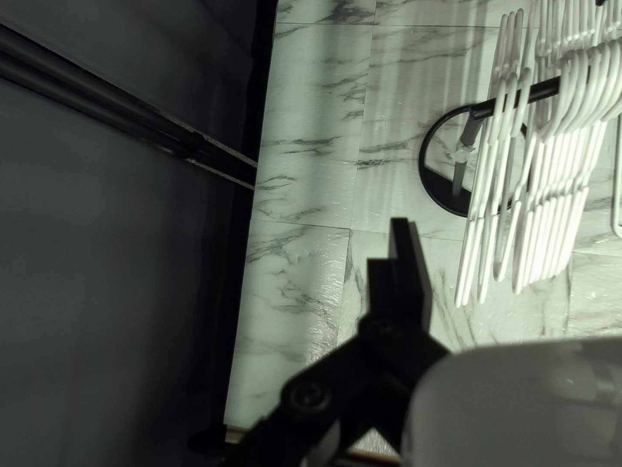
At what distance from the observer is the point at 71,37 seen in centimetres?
52.9

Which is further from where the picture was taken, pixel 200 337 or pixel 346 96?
pixel 200 337

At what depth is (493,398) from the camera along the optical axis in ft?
0.235

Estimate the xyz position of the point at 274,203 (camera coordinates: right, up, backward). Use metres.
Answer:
(-0.055, 0.044, -0.726)

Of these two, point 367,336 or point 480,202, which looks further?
point 480,202

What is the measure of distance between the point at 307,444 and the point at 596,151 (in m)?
0.386

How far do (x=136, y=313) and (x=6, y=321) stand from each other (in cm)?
19.3

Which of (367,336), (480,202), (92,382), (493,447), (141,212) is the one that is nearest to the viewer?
(493,447)

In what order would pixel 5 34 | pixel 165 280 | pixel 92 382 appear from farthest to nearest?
pixel 165 280 > pixel 92 382 > pixel 5 34

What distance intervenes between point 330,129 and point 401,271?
2.029ft

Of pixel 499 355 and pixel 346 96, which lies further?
pixel 346 96

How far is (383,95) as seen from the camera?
698mm

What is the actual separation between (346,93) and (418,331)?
653 mm

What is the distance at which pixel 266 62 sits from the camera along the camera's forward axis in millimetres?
766

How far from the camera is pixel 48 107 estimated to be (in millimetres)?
522

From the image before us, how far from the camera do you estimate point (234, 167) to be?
0.885 metres

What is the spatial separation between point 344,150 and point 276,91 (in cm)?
14.6

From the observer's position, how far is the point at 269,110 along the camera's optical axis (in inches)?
29.35

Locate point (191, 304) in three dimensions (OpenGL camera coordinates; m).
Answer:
(-0.196, -0.118, -0.799)

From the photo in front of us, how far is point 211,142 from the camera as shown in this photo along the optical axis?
0.804m

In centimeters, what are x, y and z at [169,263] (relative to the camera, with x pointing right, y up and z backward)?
(-21.2, -4.5, -73.6)

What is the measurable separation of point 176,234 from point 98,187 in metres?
0.176

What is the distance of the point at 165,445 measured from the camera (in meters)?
0.740
